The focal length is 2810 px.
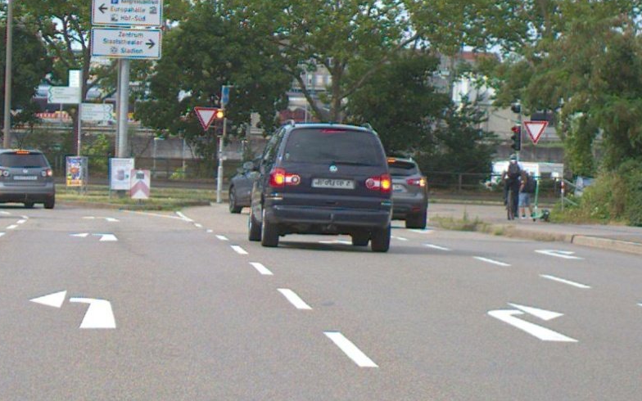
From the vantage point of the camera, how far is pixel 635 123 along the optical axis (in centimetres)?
6806

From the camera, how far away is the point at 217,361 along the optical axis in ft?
56.8

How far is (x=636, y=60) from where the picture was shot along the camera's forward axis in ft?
221

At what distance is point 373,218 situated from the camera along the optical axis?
3782cm

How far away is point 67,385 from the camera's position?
50.7 feet

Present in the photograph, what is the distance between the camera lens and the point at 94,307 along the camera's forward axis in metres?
22.0

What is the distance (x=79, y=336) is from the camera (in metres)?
19.0

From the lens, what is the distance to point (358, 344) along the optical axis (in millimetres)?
18971
